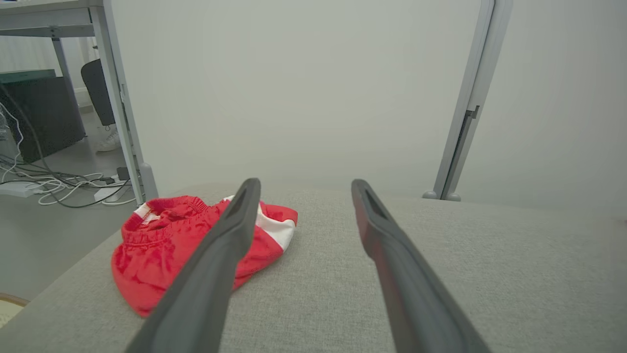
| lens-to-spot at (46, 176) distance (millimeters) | 1159 |
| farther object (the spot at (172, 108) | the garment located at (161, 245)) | spot at (172, 108) |
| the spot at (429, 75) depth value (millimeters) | 600 |
